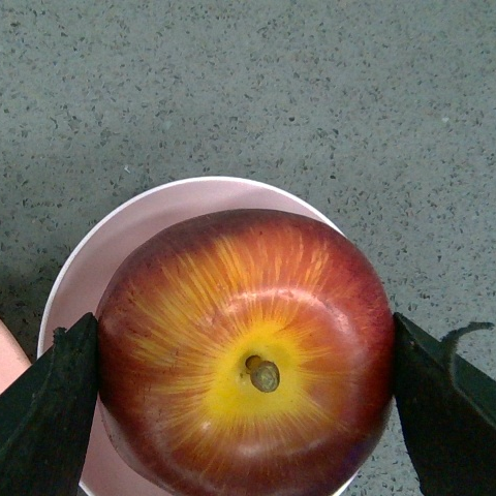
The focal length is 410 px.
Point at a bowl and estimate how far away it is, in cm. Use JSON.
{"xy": [175, 202], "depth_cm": 14.6}
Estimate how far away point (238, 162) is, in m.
0.200
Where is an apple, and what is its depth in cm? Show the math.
Position in the image: (246, 322)
Edges: (99, 352), (392, 352)
Size in the image = 392 - 99 = 293 px
Real size ≈ 6.5 cm
Depth = focal length × real size / size in the image = 410 × 6.5 / 293 = 9.1 cm
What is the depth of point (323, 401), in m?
0.087
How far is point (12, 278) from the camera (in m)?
0.163
